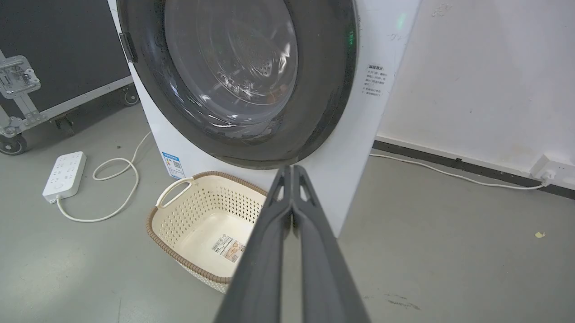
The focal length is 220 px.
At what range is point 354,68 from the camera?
30.7cm

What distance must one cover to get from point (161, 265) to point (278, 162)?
43.1 cm

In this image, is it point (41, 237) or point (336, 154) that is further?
point (41, 237)

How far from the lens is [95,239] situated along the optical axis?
2.055ft

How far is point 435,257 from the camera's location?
0.63 metres

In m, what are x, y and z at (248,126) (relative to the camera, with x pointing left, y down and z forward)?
(0.087, -0.078, 0.497)

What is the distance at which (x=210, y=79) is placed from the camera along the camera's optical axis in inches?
20.57

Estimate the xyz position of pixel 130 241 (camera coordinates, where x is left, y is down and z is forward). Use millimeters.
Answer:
(456, 233, 629)

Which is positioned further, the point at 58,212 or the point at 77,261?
the point at 58,212

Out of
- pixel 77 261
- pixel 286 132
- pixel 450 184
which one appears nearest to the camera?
pixel 286 132

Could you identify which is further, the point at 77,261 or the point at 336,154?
the point at 77,261

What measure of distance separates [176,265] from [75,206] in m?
0.46

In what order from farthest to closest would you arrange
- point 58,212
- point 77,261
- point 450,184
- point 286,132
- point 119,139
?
point 119,139 > point 450,184 > point 58,212 > point 77,261 > point 286,132

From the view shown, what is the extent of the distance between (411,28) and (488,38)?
2.041 feet

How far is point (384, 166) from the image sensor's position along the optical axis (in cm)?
94.0

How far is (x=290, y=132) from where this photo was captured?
0.43 metres

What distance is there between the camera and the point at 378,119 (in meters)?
0.39

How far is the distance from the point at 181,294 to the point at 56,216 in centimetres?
53.7

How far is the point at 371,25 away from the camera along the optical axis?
31.2cm

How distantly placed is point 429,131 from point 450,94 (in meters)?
0.16

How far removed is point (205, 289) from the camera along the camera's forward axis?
54.1 centimetres

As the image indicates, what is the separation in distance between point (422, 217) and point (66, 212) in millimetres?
1184

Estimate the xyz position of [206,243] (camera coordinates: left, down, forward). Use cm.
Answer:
(23.1, 23.4, 63.1)
